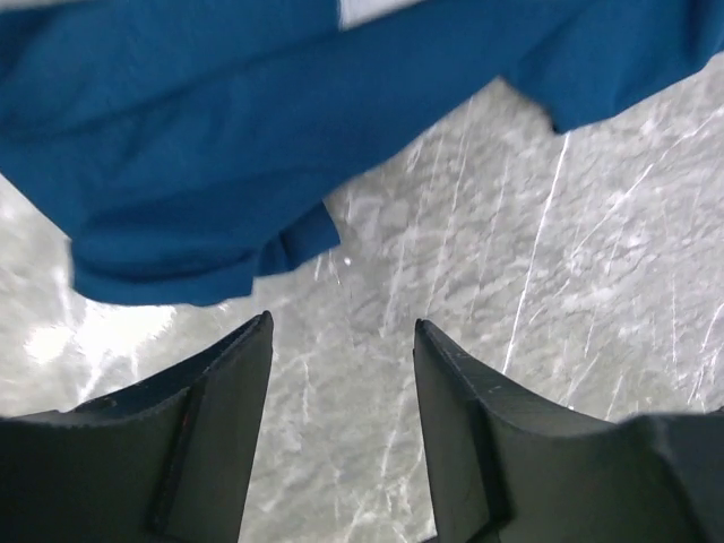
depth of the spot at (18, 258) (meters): 0.226
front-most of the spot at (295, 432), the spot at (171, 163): spot at (171, 163)
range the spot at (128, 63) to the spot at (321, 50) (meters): 0.084
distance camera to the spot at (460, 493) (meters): 0.081
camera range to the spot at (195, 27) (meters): 0.184
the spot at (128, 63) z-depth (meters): 0.184
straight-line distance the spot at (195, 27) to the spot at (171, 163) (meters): 0.063
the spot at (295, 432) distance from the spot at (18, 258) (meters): 0.192
